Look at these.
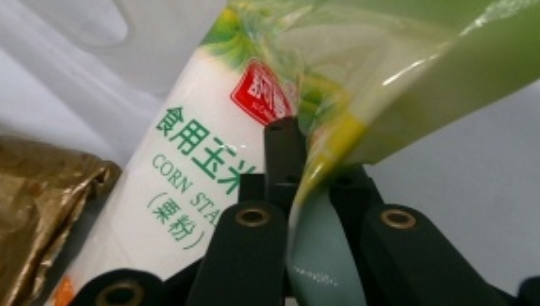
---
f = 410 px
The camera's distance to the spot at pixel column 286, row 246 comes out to 6.9 centimeters.
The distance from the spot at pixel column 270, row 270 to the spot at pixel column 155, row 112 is 15.6 centimeters.
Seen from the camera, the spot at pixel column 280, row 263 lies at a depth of 6.3 centimeters.
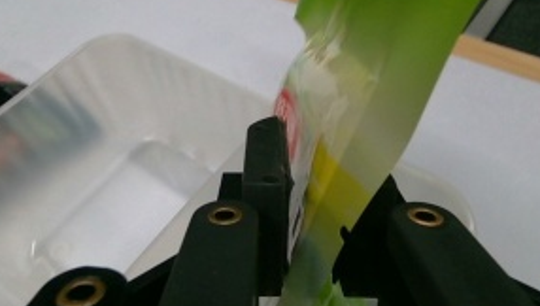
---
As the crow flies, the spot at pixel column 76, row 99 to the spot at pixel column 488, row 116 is 29.1 centimeters.
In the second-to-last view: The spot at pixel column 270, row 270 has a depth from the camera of 6.2 centimeters.
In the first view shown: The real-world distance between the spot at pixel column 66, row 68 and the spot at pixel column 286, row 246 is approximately 20.3 centimeters.
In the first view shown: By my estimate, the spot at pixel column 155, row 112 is 20.2 centimeters from the camera.
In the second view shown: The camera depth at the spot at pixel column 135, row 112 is 29.2 centimeters.
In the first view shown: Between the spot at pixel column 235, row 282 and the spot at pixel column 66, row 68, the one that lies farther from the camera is the spot at pixel column 66, row 68.
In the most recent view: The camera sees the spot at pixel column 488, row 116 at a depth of 30.8 centimeters.
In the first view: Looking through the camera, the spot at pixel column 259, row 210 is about 7.8 centimeters away.
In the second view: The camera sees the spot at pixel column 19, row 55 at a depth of 39.7 centimeters.
